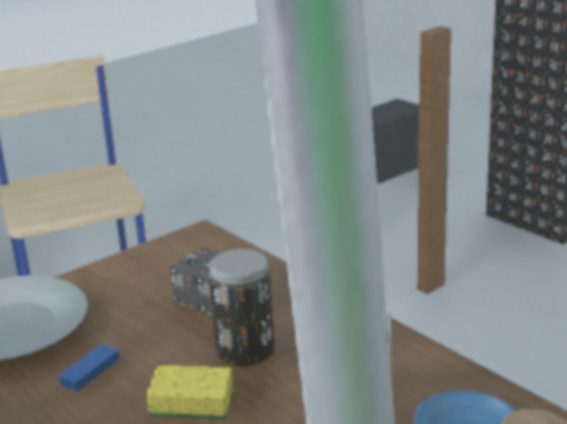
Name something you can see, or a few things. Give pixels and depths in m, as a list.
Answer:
- block (88, 368): 1.288 m
- sponge (191, 393): 1.196 m
- bowl (462, 423): 1.176 m

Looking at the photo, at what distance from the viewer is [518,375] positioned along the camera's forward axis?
2833 mm

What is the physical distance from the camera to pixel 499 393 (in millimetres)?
1235

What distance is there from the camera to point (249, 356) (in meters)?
1.295

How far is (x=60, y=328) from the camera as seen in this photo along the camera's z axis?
1400 mm

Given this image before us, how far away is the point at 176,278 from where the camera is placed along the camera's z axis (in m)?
1.447

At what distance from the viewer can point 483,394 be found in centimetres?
119.2

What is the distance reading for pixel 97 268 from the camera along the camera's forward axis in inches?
62.50

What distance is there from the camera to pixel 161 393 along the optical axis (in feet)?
3.929
